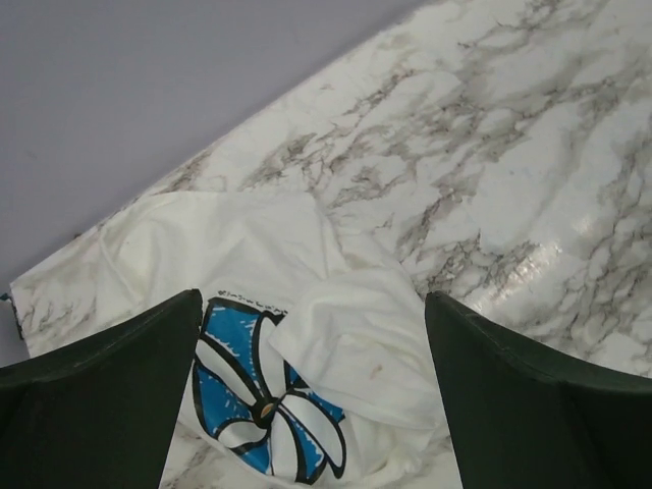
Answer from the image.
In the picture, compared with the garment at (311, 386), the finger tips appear higher.
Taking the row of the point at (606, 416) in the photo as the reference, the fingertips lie above it.
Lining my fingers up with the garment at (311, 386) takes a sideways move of 0.3 in to the left.
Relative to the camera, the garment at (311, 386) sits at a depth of 13.0 in.
